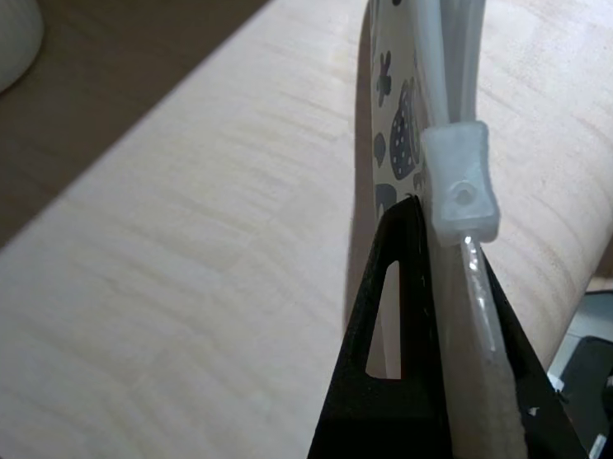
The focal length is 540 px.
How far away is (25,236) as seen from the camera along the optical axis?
234 mm

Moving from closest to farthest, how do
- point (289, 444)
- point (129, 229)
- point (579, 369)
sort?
point (289, 444) → point (129, 229) → point (579, 369)

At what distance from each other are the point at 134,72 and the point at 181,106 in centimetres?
3.3

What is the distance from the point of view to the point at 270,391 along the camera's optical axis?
200mm

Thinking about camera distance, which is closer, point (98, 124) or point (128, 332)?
point (128, 332)

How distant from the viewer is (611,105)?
0.253 m

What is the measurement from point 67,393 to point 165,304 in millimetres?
45

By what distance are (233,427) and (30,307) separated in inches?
3.63

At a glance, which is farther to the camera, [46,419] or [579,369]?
[579,369]

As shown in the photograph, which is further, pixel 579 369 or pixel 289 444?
pixel 579 369

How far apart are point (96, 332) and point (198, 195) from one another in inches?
2.67

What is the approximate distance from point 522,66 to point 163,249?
0.196m

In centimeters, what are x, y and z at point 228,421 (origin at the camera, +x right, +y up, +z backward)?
(-2.7, -6.9, -19.5)

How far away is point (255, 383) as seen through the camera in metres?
0.201

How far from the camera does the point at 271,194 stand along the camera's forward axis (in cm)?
23.7

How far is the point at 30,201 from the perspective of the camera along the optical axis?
24.2cm

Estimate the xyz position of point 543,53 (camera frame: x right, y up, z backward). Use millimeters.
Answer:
(125, 93, -268)

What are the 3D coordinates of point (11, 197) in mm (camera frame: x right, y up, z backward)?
(-123, 13, -243)

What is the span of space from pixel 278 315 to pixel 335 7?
0.567 feet

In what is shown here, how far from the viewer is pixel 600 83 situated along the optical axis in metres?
0.259

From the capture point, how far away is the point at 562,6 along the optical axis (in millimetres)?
284

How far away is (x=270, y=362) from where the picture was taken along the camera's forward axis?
0.670ft

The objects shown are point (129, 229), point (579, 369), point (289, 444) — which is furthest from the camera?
point (579, 369)
